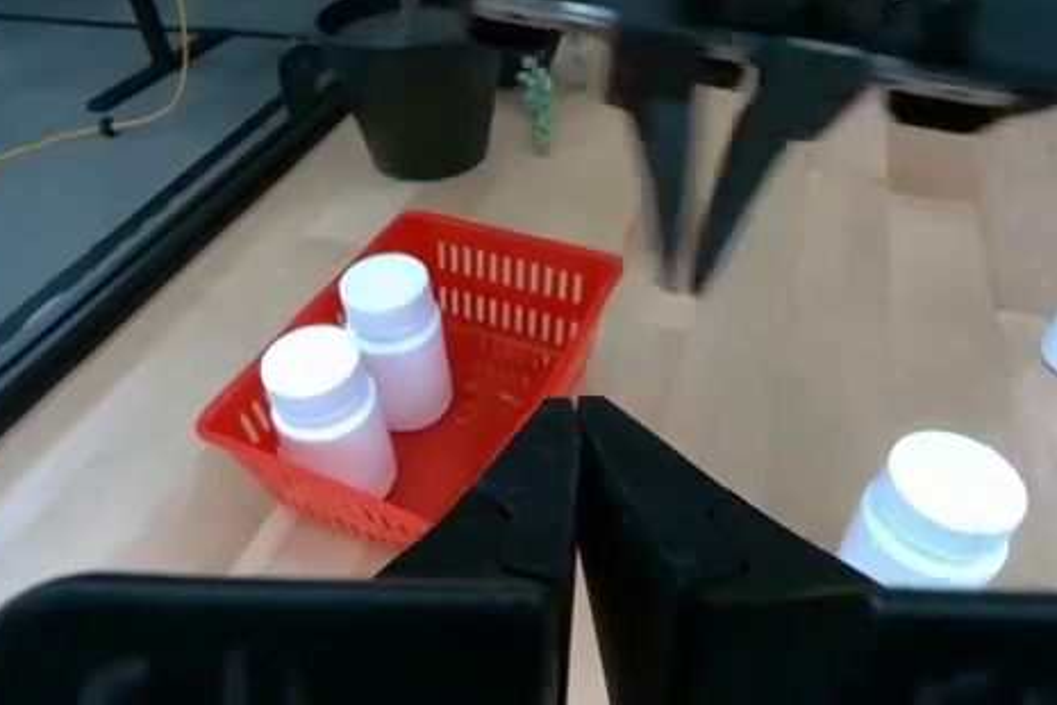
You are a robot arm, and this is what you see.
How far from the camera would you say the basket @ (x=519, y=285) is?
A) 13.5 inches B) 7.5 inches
A
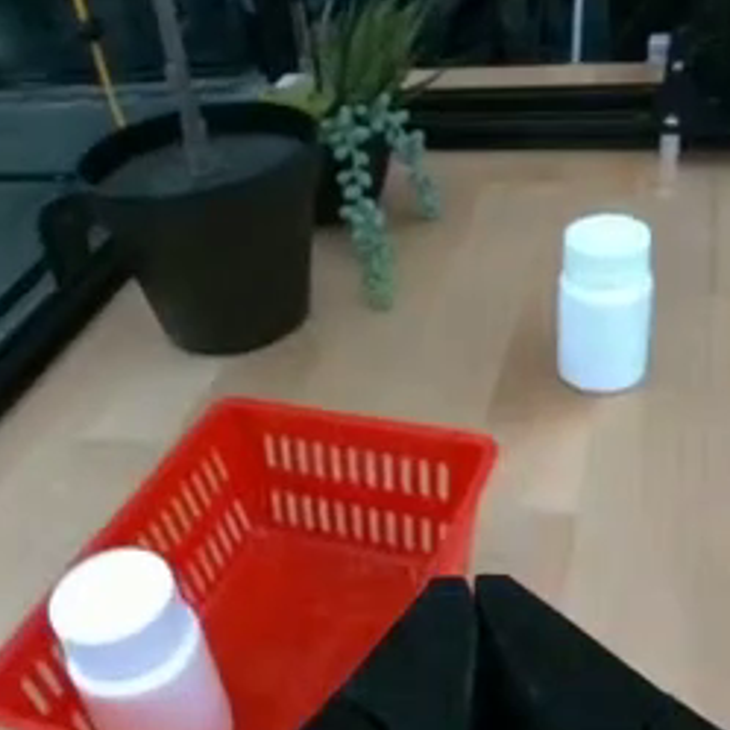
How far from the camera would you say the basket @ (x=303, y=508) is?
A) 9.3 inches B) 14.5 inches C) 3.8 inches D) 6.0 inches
B
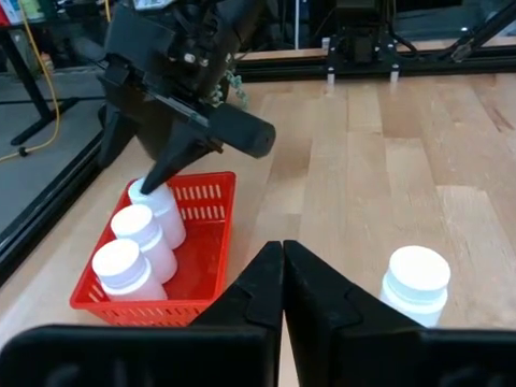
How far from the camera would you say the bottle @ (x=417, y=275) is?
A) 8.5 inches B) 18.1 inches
A
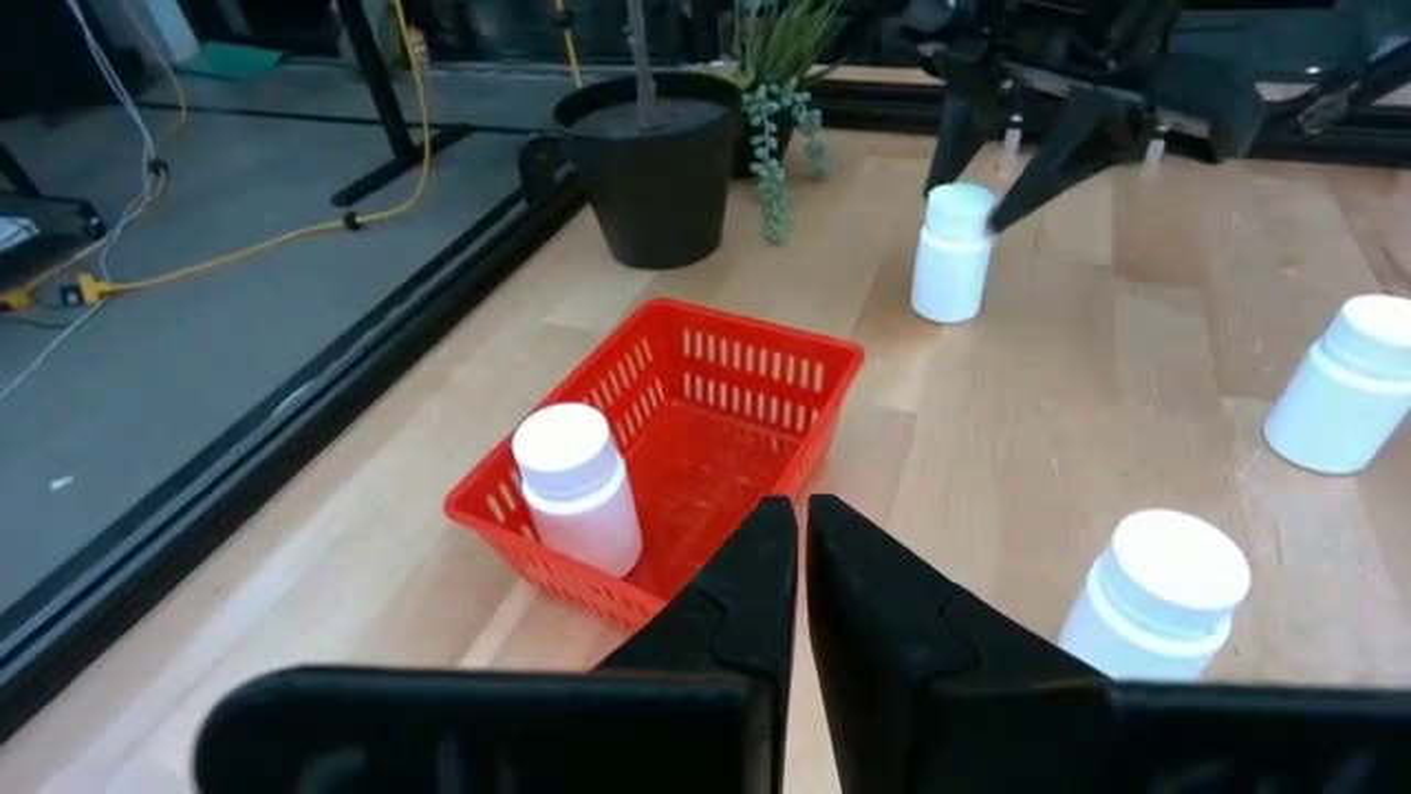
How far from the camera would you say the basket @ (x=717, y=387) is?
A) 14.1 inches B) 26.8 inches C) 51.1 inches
A
